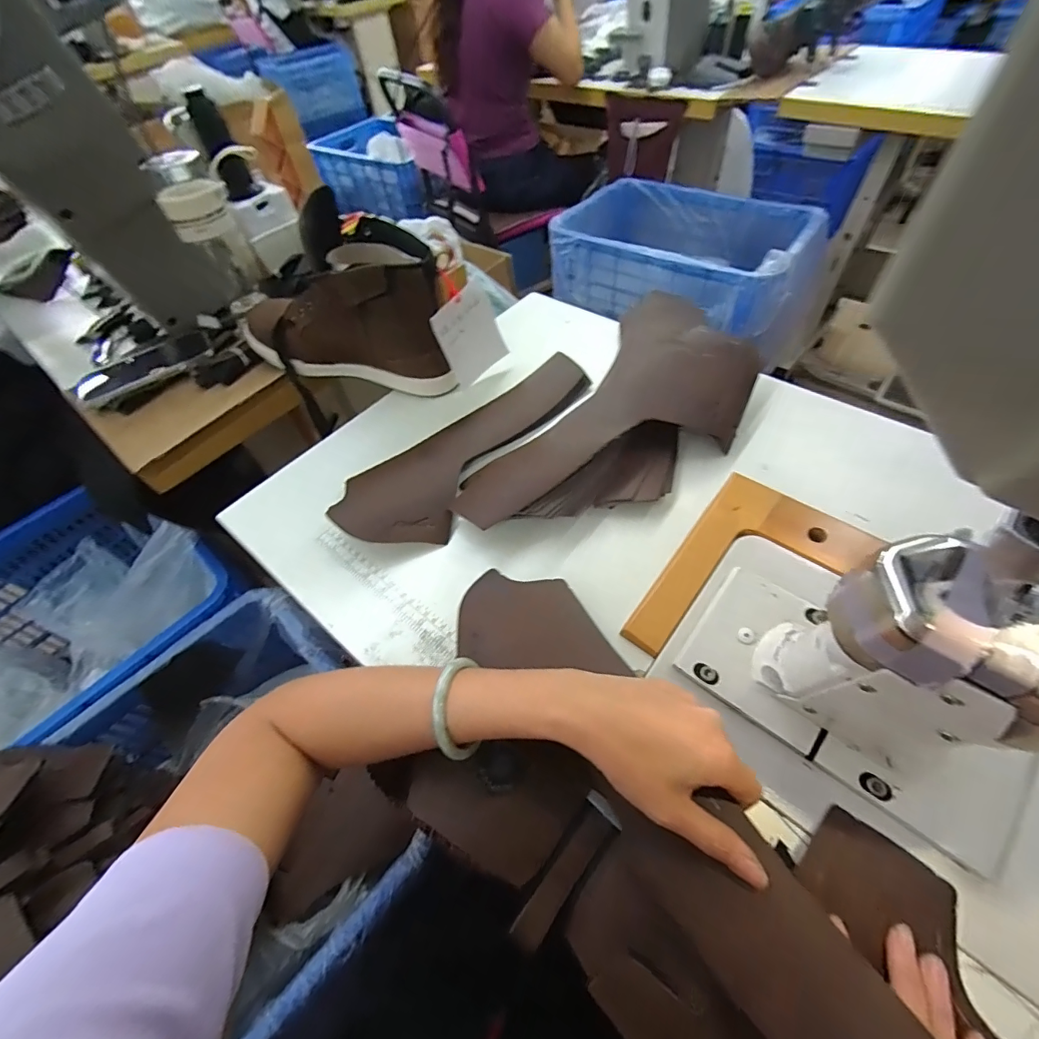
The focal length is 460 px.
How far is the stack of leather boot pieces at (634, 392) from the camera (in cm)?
46.2
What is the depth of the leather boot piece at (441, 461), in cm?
49.8
